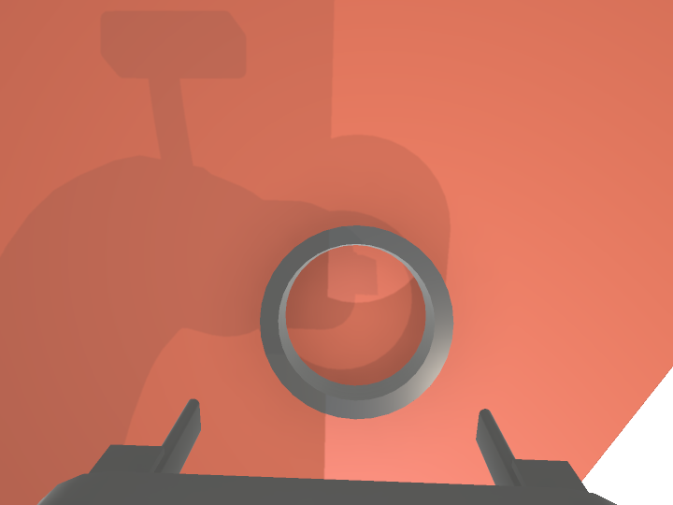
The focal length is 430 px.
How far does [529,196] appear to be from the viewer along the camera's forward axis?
23.1cm

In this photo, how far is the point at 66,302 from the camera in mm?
238

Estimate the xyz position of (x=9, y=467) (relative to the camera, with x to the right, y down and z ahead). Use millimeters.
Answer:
(-181, 119, 238)

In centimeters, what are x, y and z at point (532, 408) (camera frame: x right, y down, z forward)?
(10.5, 8.3, 23.0)

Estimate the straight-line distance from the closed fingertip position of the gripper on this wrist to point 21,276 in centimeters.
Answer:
20.8

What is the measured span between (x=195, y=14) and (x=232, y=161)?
83 mm

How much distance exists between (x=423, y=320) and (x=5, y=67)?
0.887 feet

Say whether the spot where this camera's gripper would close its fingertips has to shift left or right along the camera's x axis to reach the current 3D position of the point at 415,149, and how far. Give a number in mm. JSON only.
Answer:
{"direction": "right", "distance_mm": 42}

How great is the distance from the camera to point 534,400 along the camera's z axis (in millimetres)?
230

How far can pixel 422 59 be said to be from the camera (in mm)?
233

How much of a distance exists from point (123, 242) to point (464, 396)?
203 millimetres

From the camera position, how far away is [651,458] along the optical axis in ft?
3.133

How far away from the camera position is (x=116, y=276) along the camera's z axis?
0.237 metres

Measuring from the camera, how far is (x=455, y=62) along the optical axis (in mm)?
232

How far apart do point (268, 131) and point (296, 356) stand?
0.123 m

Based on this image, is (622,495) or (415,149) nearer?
(415,149)

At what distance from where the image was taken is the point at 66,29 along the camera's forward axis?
0.783 feet

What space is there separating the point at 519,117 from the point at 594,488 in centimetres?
105.5

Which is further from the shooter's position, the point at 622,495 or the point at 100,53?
the point at 622,495

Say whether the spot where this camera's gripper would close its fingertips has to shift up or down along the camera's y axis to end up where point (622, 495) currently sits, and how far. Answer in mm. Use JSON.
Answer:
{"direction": "down", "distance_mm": 486}

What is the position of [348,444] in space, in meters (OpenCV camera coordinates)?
(0.006, 0.104, 0.233)

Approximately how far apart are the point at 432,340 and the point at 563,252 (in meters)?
0.089

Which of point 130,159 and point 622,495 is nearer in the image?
point 130,159

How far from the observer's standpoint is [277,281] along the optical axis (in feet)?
0.690

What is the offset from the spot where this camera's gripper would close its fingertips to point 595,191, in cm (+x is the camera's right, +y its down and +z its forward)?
(13.8, -8.5, 9.5)
